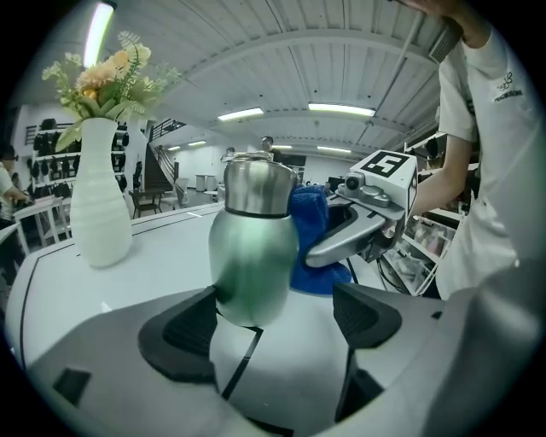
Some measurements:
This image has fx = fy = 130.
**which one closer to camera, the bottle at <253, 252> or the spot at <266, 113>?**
bottle at <253, 252>

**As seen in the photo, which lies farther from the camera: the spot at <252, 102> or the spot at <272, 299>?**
spot at <252, 102>

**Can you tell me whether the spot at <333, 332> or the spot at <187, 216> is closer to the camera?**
spot at <333, 332>

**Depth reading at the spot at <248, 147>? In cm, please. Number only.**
436.6

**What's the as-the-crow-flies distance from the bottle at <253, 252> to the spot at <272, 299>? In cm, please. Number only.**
4.1

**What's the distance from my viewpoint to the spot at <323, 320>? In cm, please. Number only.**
10.9

